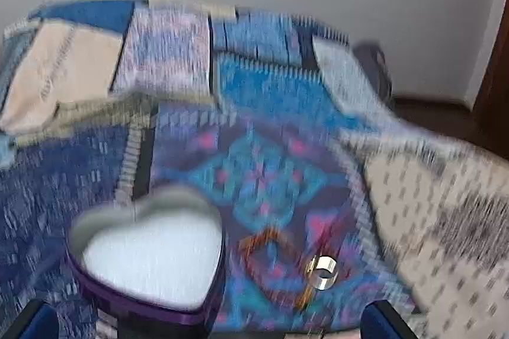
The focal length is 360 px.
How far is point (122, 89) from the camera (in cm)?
55.1
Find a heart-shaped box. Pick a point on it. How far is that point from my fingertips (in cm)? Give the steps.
Where the fingertips would meet: at (208, 295), depth: about 13.1 cm
Heart-shaped box: at (146, 312), depth: about 18.6 cm
Ahead = object depth - fingertip depth = 18.6 - 13.1 = 5.5 cm
Right of the fingertips: about -3.3 cm
Down from the fingertips: about 2.4 cm
Total distance = sqrt(ahead^2 + right^2 + down^2) = sqrt(5.5^2 + (-3.3)^2 + 2.4^2) = 6.8 cm
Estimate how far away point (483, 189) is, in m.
0.301
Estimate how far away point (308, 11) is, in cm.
140.6
